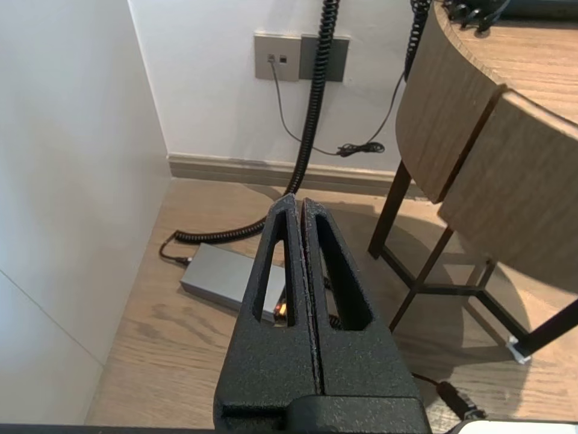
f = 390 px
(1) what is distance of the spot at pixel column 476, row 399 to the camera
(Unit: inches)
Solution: 28.3
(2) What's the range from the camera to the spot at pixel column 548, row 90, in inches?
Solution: 12.6
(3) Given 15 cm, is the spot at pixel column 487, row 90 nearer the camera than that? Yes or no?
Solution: No
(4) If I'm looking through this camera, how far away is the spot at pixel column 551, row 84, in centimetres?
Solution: 32.6
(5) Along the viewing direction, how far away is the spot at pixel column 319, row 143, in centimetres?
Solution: 87.2
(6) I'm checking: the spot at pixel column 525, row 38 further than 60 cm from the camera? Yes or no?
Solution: No
